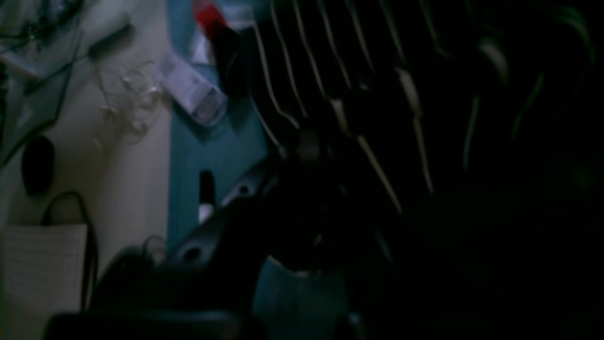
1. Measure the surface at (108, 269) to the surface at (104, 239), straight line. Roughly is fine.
around 7 centimeters
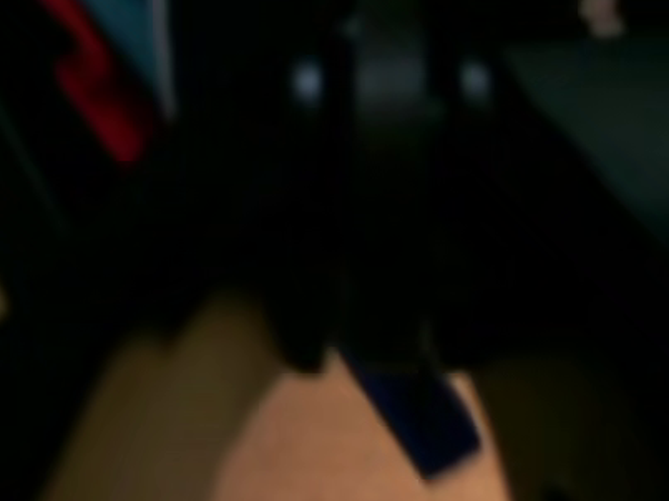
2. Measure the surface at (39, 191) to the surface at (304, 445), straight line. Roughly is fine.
around 98 centimeters
